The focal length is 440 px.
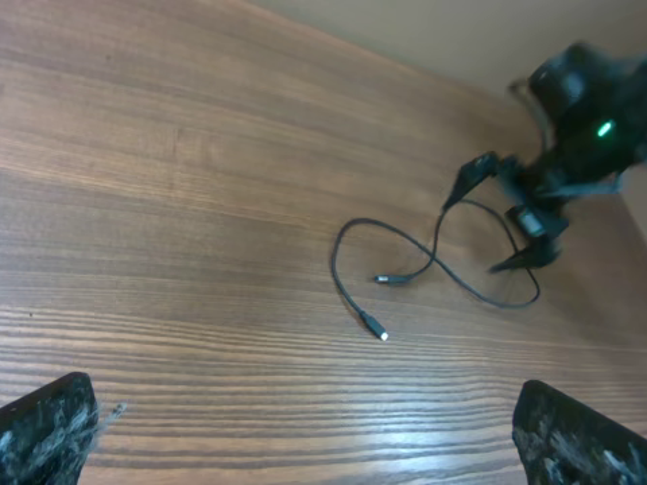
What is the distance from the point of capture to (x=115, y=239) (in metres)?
0.39

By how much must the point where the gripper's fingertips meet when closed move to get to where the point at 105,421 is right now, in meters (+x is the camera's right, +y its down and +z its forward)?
(-0.159, 0.099, 0.224)

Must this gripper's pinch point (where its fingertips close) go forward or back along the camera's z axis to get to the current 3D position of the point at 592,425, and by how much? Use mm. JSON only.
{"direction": "back", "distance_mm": 22}

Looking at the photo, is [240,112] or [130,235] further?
[240,112]

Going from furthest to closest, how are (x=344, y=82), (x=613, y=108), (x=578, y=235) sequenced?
(x=578, y=235) → (x=344, y=82) → (x=613, y=108)

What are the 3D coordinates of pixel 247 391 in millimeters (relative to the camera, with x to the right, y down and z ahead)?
(-67, 131, 380)

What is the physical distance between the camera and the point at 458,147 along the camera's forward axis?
2.413ft

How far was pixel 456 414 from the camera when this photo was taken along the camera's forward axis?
1.570ft

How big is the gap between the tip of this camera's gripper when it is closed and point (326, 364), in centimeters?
34.6

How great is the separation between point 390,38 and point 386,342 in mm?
531

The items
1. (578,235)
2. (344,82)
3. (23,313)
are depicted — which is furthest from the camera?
(578,235)

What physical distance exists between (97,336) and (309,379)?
0.19m

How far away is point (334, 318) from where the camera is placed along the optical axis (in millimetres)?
460

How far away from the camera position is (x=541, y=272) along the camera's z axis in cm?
68.3

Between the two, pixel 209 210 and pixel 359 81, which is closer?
pixel 209 210

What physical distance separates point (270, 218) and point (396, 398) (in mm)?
231

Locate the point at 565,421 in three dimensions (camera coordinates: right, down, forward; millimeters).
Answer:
(43, 32, 79)

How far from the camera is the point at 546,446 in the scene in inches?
3.33

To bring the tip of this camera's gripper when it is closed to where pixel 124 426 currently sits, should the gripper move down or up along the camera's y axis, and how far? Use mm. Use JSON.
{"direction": "down", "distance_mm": 105}

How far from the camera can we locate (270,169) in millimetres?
512

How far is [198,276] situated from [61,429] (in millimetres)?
334

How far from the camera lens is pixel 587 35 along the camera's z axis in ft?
2.60

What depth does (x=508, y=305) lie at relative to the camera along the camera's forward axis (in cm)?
60.9

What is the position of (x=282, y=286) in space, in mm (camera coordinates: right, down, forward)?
(-42, 45, 446)

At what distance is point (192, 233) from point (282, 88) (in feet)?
0.88

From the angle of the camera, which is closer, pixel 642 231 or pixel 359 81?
pixel 359 81

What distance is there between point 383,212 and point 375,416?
0.26 metres
